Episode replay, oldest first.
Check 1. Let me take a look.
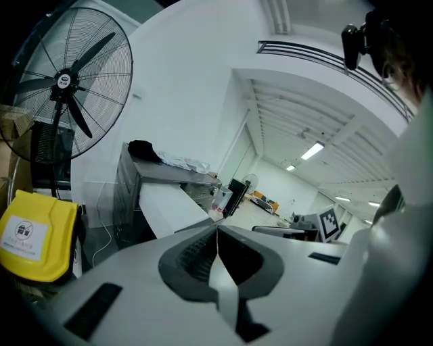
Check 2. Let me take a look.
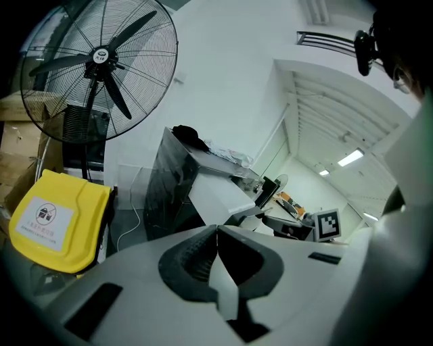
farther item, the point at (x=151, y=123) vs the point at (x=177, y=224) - The point at (x=151, y=123)
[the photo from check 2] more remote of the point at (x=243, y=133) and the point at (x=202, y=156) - The point at (x=243, y=133)
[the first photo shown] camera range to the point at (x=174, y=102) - 90 centimetres
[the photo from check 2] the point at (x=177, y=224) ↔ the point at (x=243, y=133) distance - 148 centimetres
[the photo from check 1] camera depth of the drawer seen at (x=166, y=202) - 31 centimetres
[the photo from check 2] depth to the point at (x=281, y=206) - 414 centimetres
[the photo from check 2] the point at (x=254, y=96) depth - 115 centimetres
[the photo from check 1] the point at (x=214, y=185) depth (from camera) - 69 centimetres
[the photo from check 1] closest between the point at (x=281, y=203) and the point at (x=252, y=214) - The point at (x=252, y=214)
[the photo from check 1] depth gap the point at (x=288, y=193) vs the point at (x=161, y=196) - 417 centimetres
